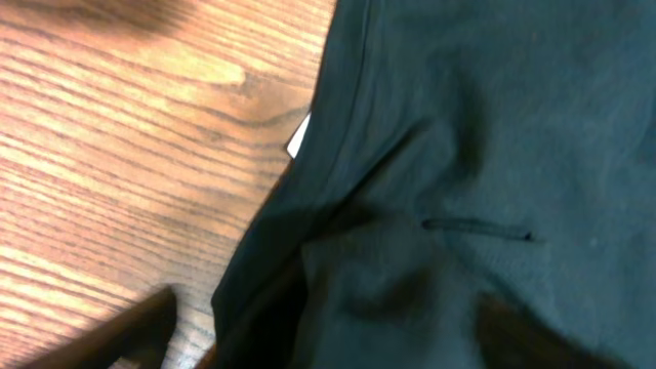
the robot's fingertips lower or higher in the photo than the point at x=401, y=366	Higher
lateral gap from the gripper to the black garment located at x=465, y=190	Right by 6.9 cm
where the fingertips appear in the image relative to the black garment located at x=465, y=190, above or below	Below
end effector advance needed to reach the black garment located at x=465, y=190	7.8 cm
